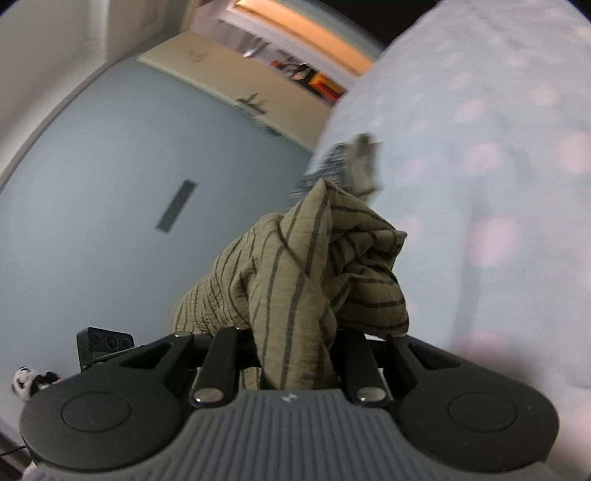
The distance between the camera and the point at (175, 180) comes out to 174 centimeters.
Judging by eye, the point at (448, 134) is 44 centimeters from the camera.
The camera sees the point at (161, 132) at a depth of 175 centimeters.
The point at (255, 83) appears at a camera distance of 218 centimeters.
Out of the point at (422, 300) and the point at (279, 236), closest to the camera is the point at (279, 236).
From the point at (161, 132) to the point at (448, 134) it is 195 centimeters.
